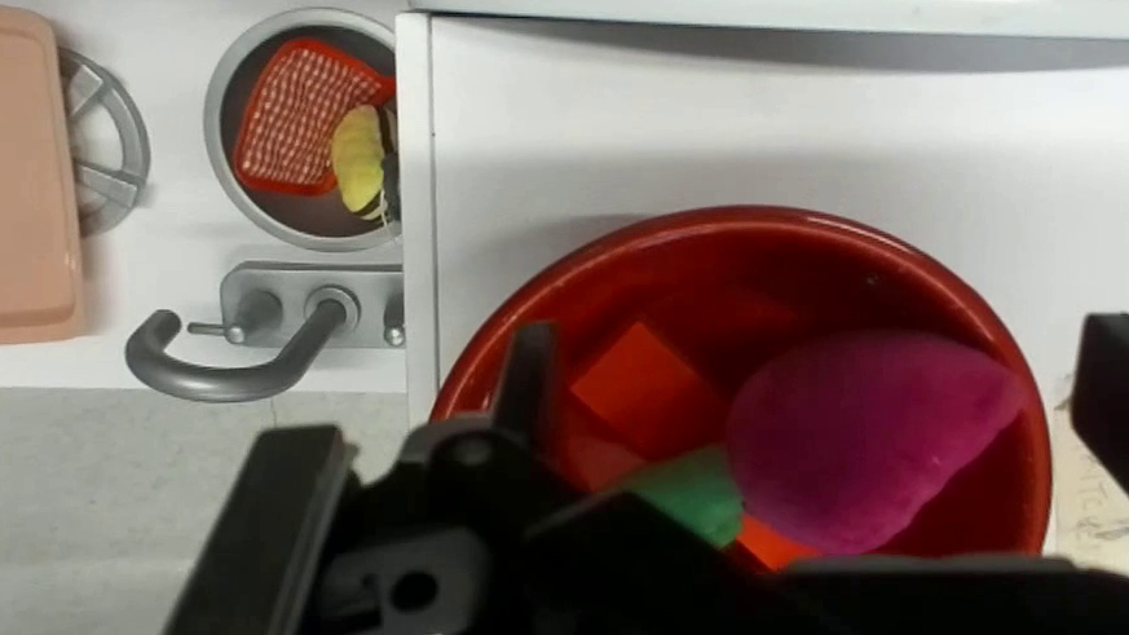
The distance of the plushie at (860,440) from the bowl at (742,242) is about 55 mm.
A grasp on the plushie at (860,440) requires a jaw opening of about 66 mm.
